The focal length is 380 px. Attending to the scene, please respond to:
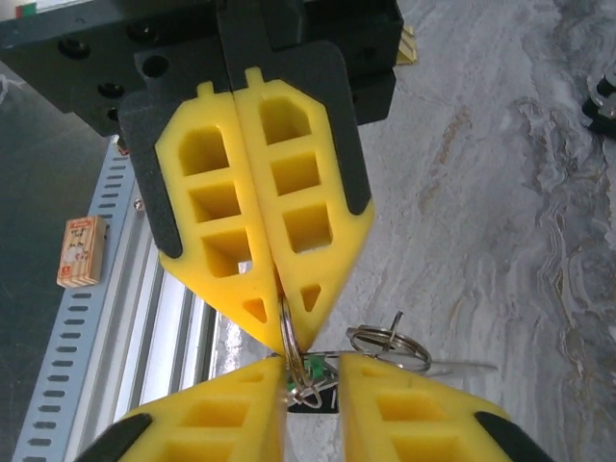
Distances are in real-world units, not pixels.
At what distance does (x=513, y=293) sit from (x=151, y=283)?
287 millimetres

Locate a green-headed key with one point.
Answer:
(314, 367)

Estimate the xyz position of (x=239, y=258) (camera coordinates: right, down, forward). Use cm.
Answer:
(-1.8, 0.7, 9.8)

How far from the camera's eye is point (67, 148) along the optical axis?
39.0cm

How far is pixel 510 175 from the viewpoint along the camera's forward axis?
1.049ft

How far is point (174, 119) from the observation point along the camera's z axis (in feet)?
0.275

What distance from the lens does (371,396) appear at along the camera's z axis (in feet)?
0.229

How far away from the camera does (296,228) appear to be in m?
0.091

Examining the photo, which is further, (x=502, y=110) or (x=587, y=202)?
(x=502, y=110)

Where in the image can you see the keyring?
[287,324]

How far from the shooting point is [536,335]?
10.37 inches

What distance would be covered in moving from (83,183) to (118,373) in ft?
0.636

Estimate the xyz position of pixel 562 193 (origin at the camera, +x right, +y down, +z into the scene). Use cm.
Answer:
(20.9, -3.1, 30.7)

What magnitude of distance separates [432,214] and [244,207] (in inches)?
10.11

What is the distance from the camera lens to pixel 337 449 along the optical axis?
247mm

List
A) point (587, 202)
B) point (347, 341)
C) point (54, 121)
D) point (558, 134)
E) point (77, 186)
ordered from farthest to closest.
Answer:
point (54, 121), point (77, 186), point (558, 134), point (587, 202), point (347, 341)

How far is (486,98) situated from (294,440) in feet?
1.117

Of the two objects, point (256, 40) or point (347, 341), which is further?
point (347, 341)

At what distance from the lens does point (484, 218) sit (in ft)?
1.005
